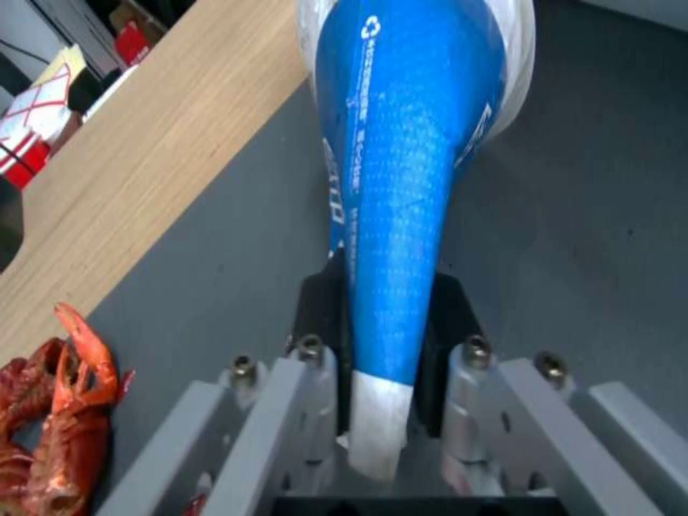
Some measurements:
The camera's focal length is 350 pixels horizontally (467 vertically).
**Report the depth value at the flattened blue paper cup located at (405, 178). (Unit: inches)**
Approximately 3.4 in.

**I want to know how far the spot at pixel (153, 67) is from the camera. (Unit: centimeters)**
Approximately 37.7 cm.

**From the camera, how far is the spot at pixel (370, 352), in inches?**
Approximately 3.6 in.

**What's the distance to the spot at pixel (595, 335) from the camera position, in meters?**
Approximately 0.120 m.

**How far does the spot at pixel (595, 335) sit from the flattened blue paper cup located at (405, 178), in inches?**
Approximately 3.4 in.

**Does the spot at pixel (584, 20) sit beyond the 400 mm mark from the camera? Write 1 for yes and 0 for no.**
0

